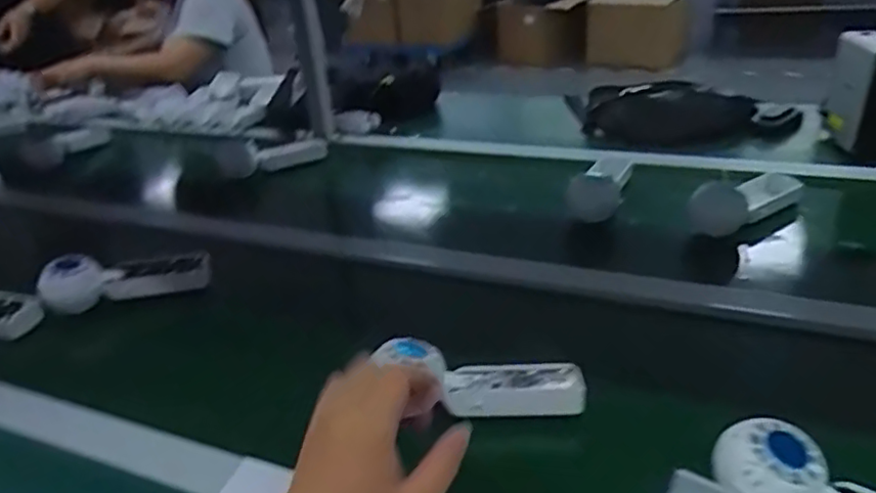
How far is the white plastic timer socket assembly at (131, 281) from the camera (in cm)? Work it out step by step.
Edge pixels: (36, 285), (210, 280)
True size ≈ 19.7 cm
Apparent size = √((210 - 36)² + (285 - 280)²) = 174 px
Focal length ≈ 640 px
Distance = focal length × true size / apparent size = 640 × 19.7 / 174 = 72.5 cm
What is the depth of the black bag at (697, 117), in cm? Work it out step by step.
Edge pixels: (571, 112), (802, 112)
True size ≈ 39.3 cm
Apparent size = 802 - 571 = 231 px
Distance = focal length × true size / apparent size = 640 × 39.3 / 231 = 108.9 cm
